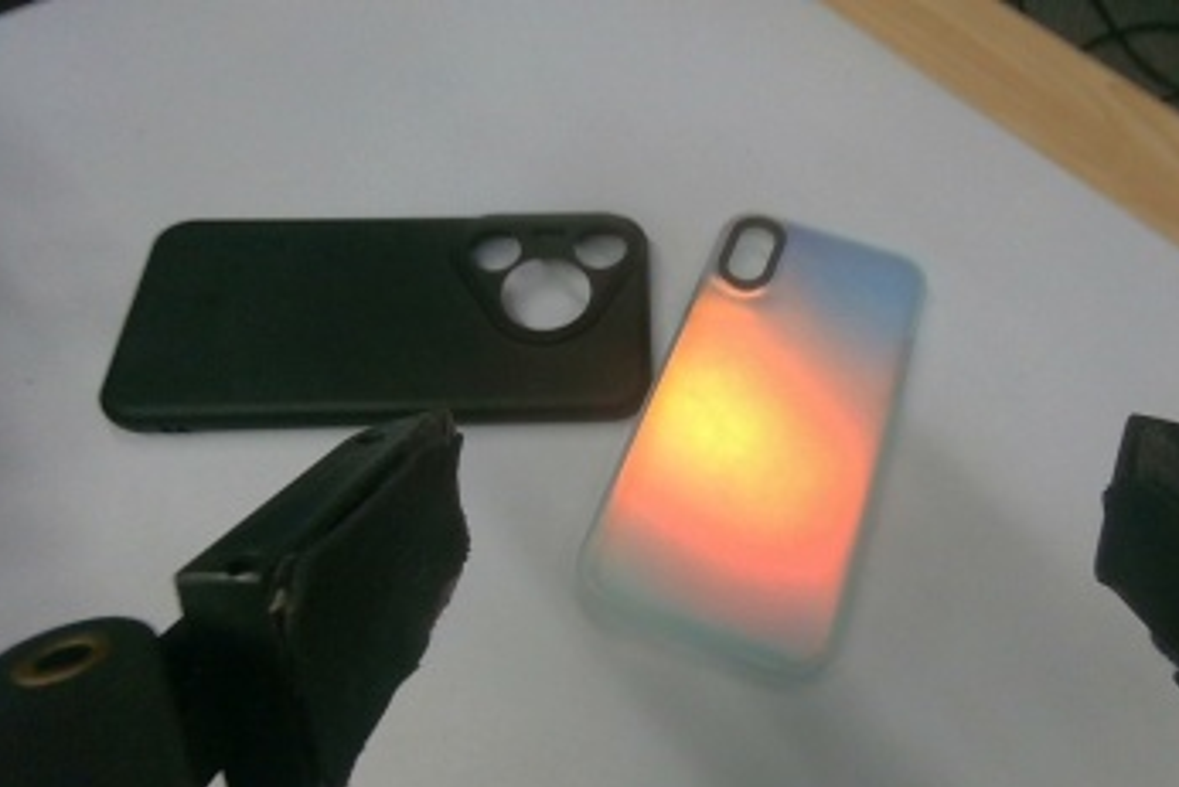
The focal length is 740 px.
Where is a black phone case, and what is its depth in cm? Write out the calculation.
Location: (311, 321)
Endpoints: (126, 328), (647, 316)
Size in pixels = √((647 − 126)² + (328 − 316)²) = 521 px
Physical size ≈ 16.1 cm
Distance = focal length × physical size / size in pixels = 740 × 16.1 / 521 = 22.9 cm
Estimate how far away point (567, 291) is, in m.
0.248
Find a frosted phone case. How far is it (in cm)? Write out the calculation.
Location: (717, 553)
Endpoints: (650, 402), (870, 475)
Size in pixels = √((870 − 650)² + (475 − 402)²) = 232 px
Physical size ≈ 7.2 cm
Distance = focal length × physical size / size in pixels = 740 × 7.2 / 232 = 23.0 cm
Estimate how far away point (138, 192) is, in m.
0.264
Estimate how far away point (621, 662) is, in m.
0.201
